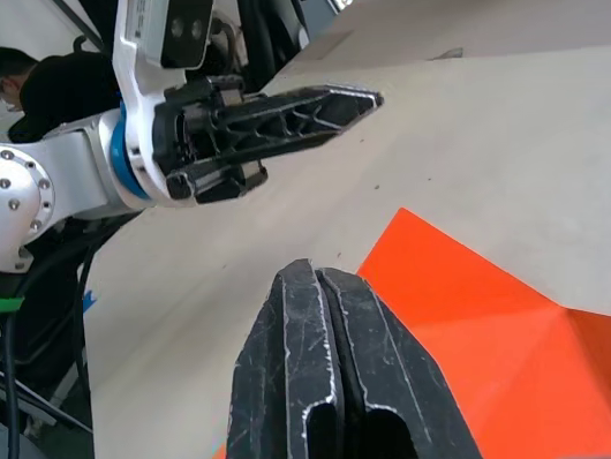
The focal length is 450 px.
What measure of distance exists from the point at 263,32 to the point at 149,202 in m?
0.589

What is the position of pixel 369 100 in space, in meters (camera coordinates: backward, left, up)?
(-0.223, -0.031, 0.064)

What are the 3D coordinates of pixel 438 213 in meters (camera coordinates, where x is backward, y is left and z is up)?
(-0.251, -0.073, 0.009)

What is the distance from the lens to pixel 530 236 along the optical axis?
0.686 ft

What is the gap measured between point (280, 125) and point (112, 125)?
0.099 metres

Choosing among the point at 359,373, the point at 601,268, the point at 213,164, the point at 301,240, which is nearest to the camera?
the point at 359,373

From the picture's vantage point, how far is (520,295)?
0.193 metres

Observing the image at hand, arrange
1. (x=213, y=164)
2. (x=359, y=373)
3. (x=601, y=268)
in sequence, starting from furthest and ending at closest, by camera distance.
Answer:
(x=213, y=164) → (x=601, y=268) → (x=359, y=373)

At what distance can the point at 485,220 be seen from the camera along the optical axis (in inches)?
9.04

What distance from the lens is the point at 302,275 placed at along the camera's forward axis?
0.271ft

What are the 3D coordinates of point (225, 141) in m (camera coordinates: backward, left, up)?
(-0.224, 0.040, 0.044)

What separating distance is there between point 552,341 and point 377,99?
132 millimetres

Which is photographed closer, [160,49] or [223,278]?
[160,49]

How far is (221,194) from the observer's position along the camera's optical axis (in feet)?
0.789

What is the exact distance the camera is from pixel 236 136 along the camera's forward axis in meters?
0.223

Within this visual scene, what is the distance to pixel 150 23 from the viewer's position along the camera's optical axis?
0.675 feet

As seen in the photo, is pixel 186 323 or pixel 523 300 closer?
pixel 523 300

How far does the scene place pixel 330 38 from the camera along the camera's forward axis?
0.686m

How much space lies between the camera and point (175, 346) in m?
0.332

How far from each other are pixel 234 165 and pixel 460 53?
0.783ft

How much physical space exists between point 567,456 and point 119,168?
23.4cm

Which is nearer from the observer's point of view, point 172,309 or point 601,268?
point 601,268

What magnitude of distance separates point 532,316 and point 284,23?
719 millimetres
